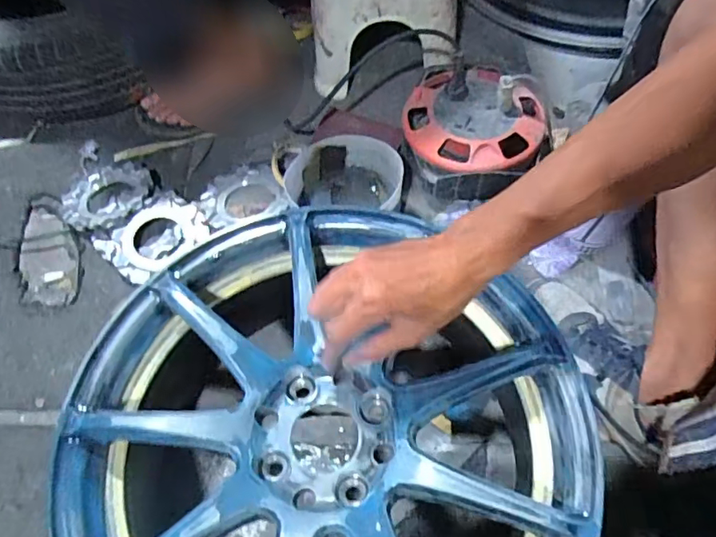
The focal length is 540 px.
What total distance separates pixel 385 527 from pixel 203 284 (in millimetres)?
283

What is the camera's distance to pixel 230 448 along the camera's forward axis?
0.447 meters

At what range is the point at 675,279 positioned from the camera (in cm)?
51.9

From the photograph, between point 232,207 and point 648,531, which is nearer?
point 648,531

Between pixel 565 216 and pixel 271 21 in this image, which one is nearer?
pixel 565 216

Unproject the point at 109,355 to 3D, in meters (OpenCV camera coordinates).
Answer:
(-0.224, 0.078, 0.488)

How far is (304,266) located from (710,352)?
1.292 ft

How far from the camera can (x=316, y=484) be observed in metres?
0.449

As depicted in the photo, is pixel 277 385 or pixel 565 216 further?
pixel 277 385

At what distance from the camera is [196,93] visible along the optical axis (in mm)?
886

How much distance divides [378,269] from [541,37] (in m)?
0.750

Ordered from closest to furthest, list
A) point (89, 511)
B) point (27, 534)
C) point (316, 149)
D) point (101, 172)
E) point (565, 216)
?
1. point (565, 216)
2. point (89, 511)
3. point (27, 534)
4. point (316, 149)
5. point (101, 172)

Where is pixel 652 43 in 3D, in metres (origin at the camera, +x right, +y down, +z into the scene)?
(0.369, -0.282, 0.677)

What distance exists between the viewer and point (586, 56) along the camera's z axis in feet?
3.122

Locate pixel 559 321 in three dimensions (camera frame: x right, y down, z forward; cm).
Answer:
(24.1, 6.3, 64.5)

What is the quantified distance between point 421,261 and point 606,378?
29.6 cm

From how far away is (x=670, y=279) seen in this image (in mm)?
525

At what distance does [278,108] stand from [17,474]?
677 mm

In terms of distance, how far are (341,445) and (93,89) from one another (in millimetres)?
661

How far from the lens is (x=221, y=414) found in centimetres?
46.0

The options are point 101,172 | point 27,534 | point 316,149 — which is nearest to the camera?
point 27,534

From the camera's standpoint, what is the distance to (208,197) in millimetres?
808

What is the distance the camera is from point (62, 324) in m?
0.722
